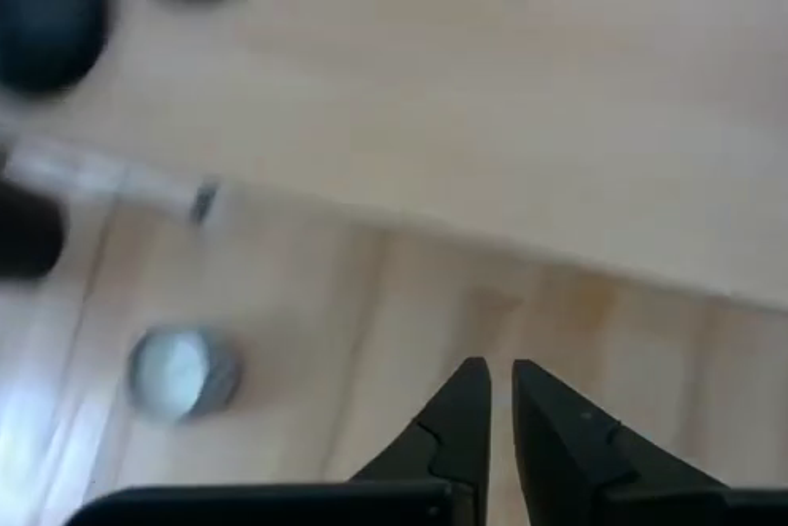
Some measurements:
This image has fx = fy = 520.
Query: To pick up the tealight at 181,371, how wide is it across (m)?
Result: 0.086 metres
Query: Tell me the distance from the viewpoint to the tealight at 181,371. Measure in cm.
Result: 36.8 centimetres
